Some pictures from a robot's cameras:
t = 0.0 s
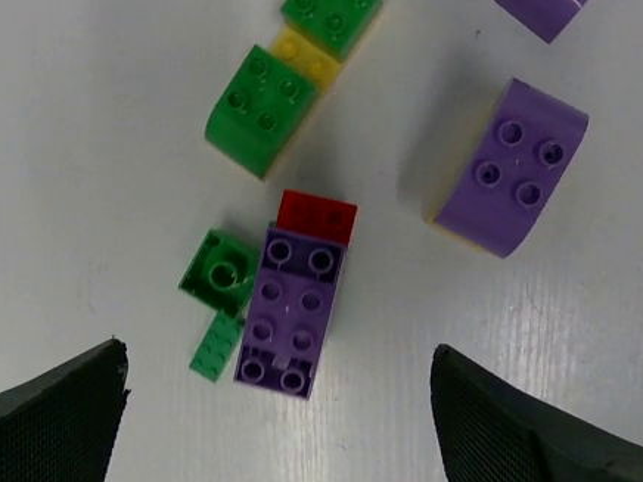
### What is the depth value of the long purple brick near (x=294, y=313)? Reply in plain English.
Its depth is about 0.224 meters.

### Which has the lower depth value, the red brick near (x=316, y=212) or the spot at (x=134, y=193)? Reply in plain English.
The red brick near (x=316, y=212).

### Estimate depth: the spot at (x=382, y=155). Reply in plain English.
It's 0.276 meters away.

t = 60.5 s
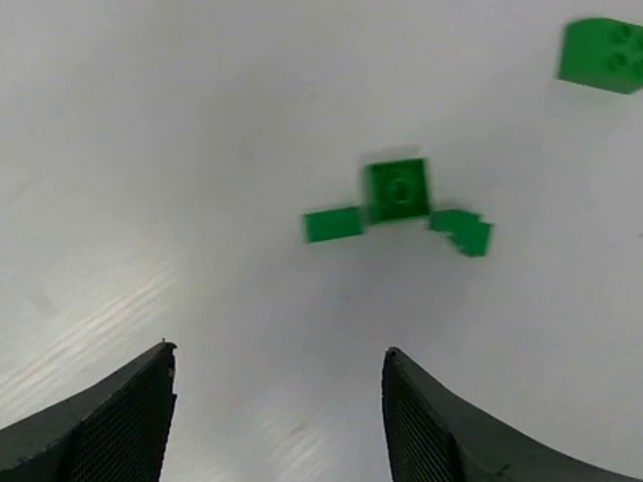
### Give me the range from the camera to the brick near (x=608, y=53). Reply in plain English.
The camera is 0.334 meters from the brick near (x=608, y=53).

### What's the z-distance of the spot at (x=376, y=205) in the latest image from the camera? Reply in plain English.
It's roughly 0.303 meters from the lens.

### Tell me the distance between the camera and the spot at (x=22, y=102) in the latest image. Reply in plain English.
0.298 meters.

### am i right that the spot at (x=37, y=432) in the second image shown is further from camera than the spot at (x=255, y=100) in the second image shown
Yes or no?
no

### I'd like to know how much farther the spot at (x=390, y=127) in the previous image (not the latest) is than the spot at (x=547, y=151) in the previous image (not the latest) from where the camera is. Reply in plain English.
The gap is 0.061 meters.

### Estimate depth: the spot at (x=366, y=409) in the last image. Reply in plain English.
Looks like 0.319 meters.

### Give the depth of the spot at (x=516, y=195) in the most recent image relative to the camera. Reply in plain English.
Somewhere near 0.340 meters.

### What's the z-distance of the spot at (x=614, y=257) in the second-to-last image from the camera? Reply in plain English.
Roughly 0.267 meters from the viewpoint.

